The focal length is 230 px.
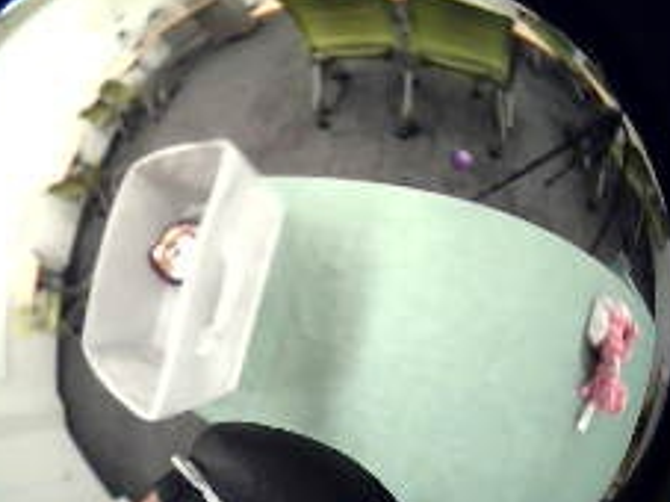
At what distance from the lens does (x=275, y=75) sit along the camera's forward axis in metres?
1.712

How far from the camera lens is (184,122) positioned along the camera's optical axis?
1753 mm

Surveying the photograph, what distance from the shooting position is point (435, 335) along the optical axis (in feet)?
0.993

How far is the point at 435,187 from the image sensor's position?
48.76 inches

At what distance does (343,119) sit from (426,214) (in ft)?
4.439

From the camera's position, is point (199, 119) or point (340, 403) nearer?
point (340, 403)

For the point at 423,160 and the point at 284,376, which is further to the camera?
the point at 423,160

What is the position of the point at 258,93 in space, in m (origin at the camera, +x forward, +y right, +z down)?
(1.674, -0.517, -1.363)

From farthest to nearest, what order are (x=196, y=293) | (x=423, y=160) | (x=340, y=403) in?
1. (x=423, y=160)
2. (x=340, y=403)
3. (x=196, y=293)

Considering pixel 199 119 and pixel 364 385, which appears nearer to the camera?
pixel 364 385

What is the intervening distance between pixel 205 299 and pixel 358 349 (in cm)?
21.6

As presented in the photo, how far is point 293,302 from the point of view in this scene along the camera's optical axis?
34.3 centimetres

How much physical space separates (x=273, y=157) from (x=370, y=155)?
611 millimetres

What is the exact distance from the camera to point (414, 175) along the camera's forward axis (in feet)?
4.184

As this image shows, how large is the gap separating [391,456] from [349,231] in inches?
13.06

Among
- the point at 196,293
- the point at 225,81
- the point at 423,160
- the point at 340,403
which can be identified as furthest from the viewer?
the point at 225,81

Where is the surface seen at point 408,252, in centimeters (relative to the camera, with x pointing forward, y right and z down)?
(33.9, 10.5, 0.1)

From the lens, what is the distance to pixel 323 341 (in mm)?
321

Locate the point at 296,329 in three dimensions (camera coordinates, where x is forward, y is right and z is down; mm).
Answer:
(330, -52, 116)

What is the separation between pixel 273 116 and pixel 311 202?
153.5 cm

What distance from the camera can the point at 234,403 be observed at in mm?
306

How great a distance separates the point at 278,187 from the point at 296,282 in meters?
0.177

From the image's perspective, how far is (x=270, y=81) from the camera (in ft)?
5.579
